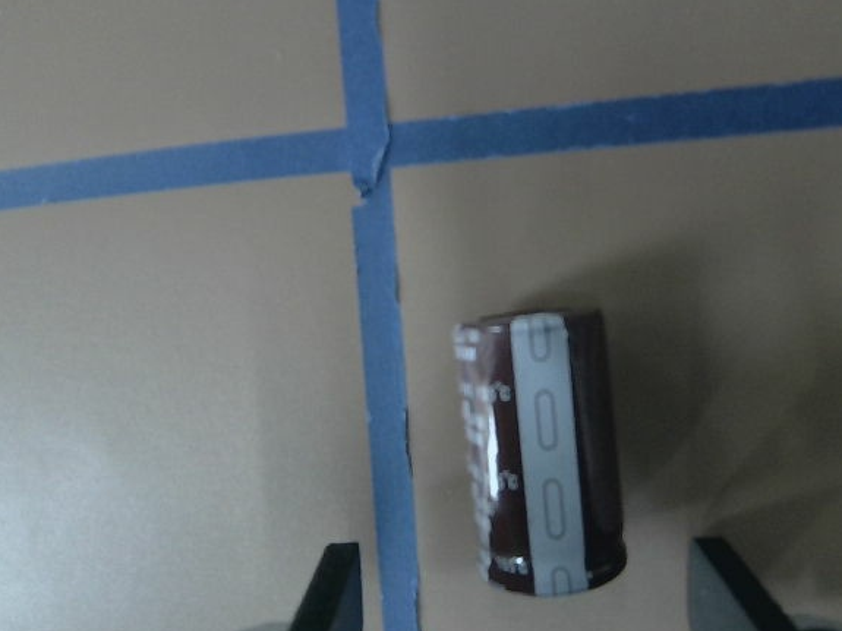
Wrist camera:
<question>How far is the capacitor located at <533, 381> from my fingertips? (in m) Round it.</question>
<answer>0.06 m</answer>
